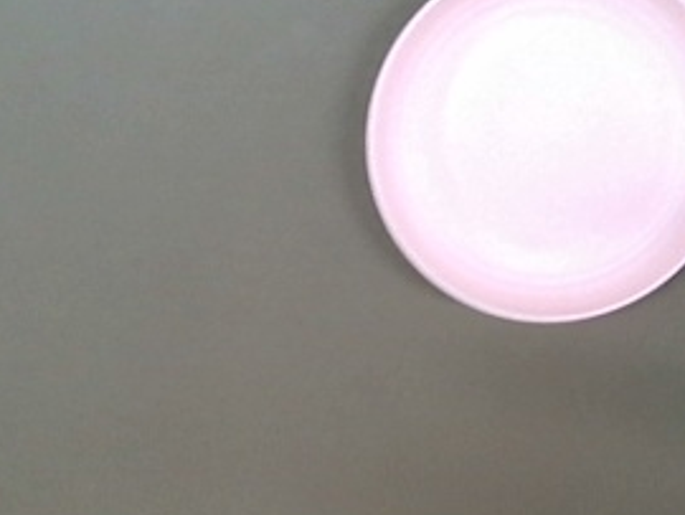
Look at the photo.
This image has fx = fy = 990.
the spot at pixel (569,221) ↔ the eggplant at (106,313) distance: eggplant not visible
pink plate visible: Y
